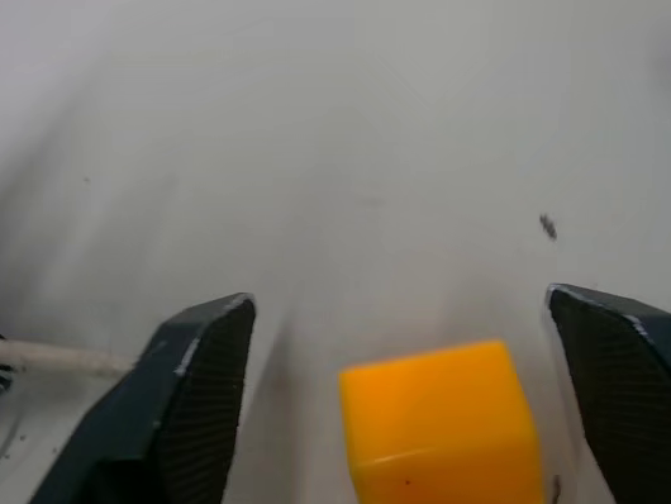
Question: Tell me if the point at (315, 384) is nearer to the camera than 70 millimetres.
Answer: No.

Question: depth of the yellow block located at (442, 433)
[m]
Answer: 0.081 metres.

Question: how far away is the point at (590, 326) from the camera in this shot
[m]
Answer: 0.086 metres.

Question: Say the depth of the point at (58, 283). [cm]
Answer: 15.6 centimetres.

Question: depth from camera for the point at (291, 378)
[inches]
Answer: 4.6 inches.

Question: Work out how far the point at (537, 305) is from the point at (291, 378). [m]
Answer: 0.060 metres.

